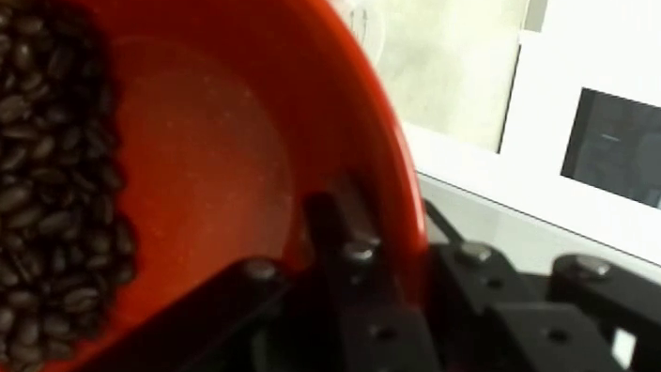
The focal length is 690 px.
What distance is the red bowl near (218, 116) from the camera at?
20 cm

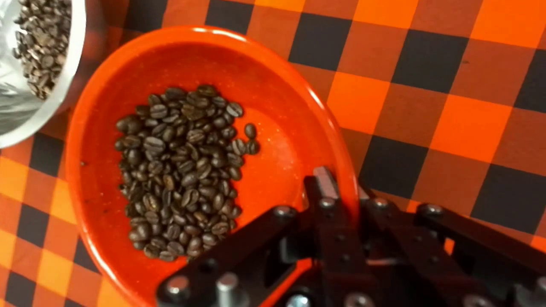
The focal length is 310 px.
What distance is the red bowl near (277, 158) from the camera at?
21 cm

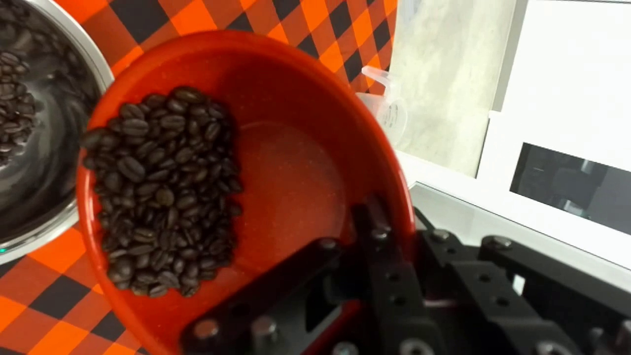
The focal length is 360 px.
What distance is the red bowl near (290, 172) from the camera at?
20 cm

